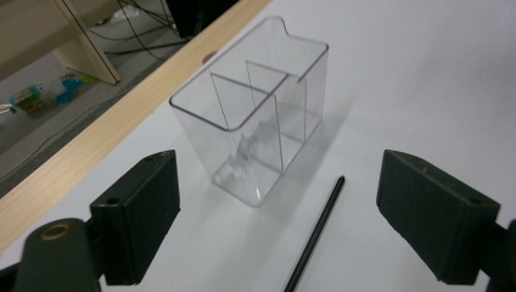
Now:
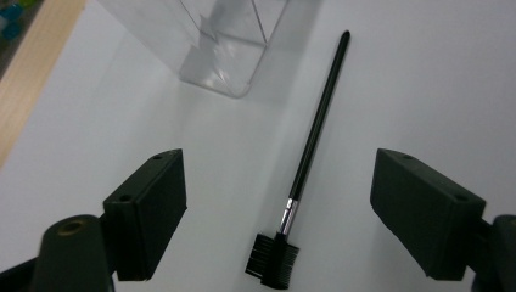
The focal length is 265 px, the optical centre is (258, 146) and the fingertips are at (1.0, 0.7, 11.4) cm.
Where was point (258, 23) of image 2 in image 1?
[280, 156]
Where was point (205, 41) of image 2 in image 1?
[238, 158]
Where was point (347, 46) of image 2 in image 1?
[342, 186]
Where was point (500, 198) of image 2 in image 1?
out of view
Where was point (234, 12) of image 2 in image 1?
[264, 143]
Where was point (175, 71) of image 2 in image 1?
[210, 174]
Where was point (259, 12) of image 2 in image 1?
[282, 149]
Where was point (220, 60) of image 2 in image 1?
[247, 174]
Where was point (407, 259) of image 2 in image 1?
out of view
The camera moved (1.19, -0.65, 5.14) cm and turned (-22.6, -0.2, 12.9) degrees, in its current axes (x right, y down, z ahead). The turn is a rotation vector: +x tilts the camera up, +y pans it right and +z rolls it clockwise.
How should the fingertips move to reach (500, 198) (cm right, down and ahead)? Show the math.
Match in image 1: out of view, so can't triangulate
Estimated depth ≈ 13.4 cm
Right of the camera ≈ 12.4 cm
Down from the camera ≈ 2.7 cm
From the fingertips = (right, down, depth) − fingertips = (12.4, 2.7, 13.4) − (1.0, 0.7, 11.4) = (11.4, 2.0, 2.0) cm
Between the fingers? no
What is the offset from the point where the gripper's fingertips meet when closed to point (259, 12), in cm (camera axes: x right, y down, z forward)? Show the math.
Match in image 1: (282, 149)
Lens distortion: small
Without the rotation = (282, 149) rotated by (22.6, 0.2, -12.9) degrees = (272, 34)
Disparity in y = 34 − 12 = 22 px
Pixels from centre = 34 − 146 = -112 px
Depth = (focal length × move down − pixels from centre × move ahead) / disparity = (265 × (-0.65) − (-112) × 5.14) / 22 = (-172.25 − (-575.68)) / 22 = 403.43 / 22 = 18.3 cm
Right of the camera = (x − centre x) × depth / focal length = (259 − 258) × 18.3 / 265 = 0.1 cm
Down from the camera = (y − centre y) × depth / focal length = (12 − 146) × 18.3 / 265 = -9.3 cm
From the fingertips = (right, down, depth) − fingertips = (0.1, -9.3, 18.3) − (1.0, 0.7, 11.4) = (-0.9, -10.0, 6.9) cm
Between the fingers? no
